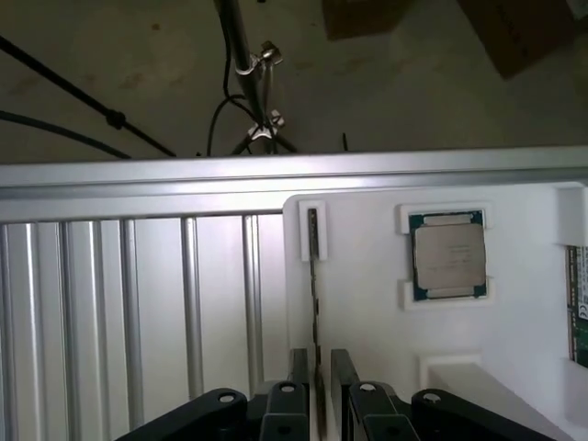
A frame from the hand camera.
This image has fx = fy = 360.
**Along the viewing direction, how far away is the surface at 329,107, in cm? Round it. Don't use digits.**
one hundred seven centimetres

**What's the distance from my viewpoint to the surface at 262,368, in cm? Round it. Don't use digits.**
twenty-three centimetres

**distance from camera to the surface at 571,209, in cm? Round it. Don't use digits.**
twenty-two centimetres

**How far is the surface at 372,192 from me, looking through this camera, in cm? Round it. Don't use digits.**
twenty-three centimetres

